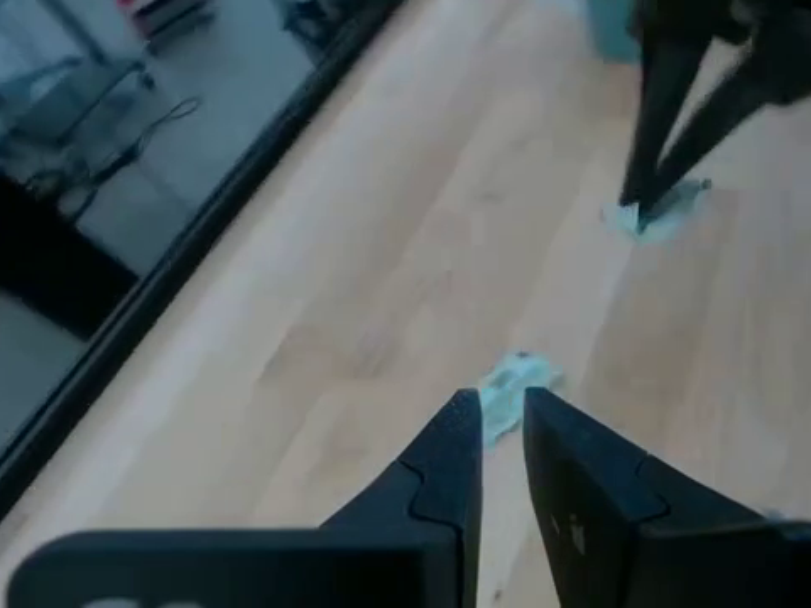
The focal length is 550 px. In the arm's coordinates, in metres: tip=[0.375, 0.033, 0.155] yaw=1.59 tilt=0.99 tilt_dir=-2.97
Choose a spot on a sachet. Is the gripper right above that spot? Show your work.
Sachet: at (668, 213)
Going straight down, the gripper lands at: (555, 567)
Gap right in the image ≈ 0.062 m
Gap up in the image ≈ 0.105 m
Image right, in the arm's axes = (cos(yaw), sin(yaw)) = (cos(1.59), sin(1.59)) = (-0.019, 1.000)
Image up, in the arm's axes = (-sin(yaw), cos(yaw)) = (-1.000, -0.019)
Move = gap right × image right + gap up × image up = 0.062 × (-0.019, 1.000) + 0.105 × (-1.000, -0.019) = (-0.106, 0.060) m
New position = tip + move = (0.375, 0.033) + (-0.106, 0.060) = (0.269, 0.093) m
Distance to move = √((-0.106)² + 0.060²) = 0.122 m
Lined up (within 0.02 m)? 0.122 ≥ 0.02, so no
